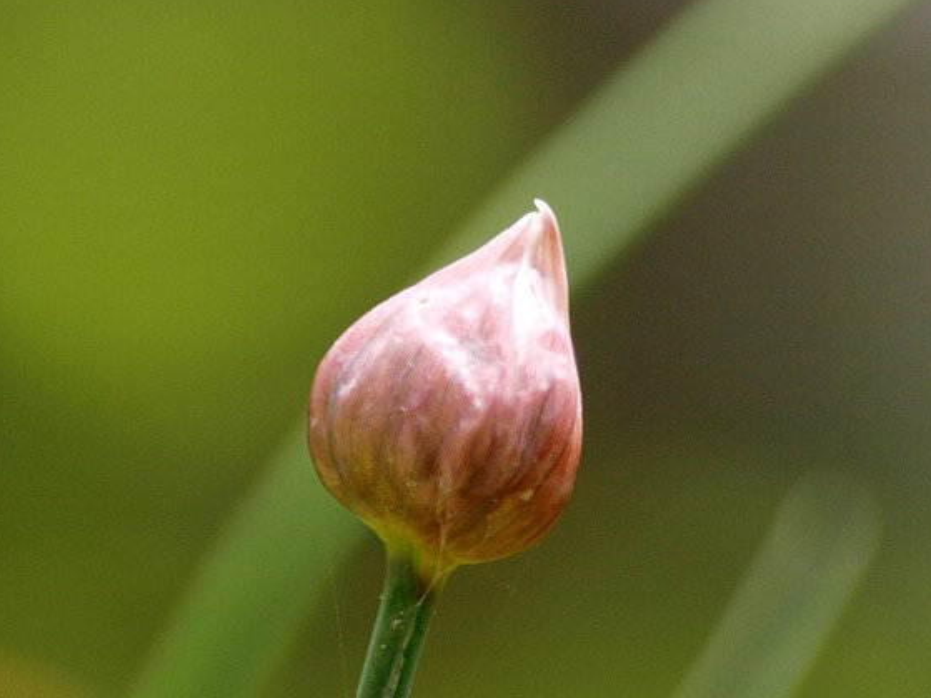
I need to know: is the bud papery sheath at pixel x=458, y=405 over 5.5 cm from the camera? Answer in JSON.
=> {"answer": true}
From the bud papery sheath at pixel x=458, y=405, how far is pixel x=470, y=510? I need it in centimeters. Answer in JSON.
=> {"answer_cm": 0.5}
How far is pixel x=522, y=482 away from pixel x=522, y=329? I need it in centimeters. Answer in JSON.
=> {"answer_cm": 0.7}
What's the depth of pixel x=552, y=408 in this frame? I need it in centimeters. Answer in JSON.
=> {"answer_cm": 9.0}
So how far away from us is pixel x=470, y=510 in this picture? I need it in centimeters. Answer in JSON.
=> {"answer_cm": 9.1}
